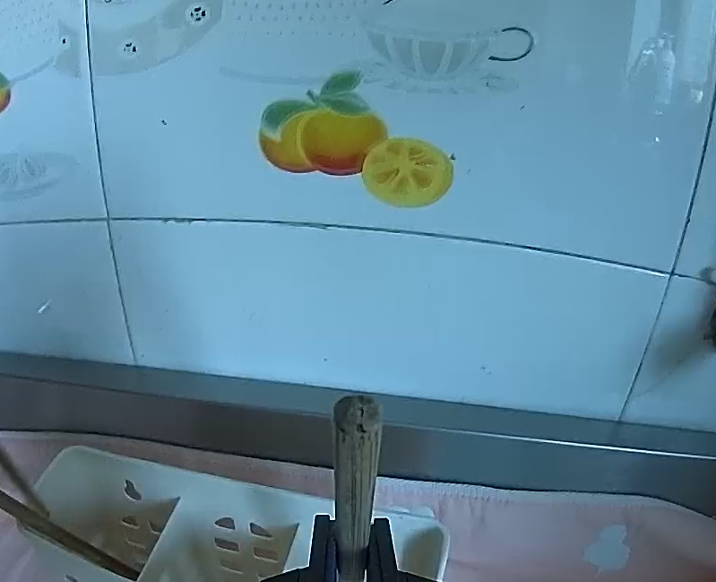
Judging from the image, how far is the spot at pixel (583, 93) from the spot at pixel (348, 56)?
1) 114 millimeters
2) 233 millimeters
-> 1
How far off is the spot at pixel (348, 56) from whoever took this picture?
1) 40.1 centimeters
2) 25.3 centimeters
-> 2
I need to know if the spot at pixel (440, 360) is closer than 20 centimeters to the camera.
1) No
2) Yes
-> 1
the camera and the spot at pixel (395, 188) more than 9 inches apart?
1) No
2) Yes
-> 2
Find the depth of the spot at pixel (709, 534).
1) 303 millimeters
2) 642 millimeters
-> 1
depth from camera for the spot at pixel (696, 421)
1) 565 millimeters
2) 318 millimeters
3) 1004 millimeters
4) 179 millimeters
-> 2
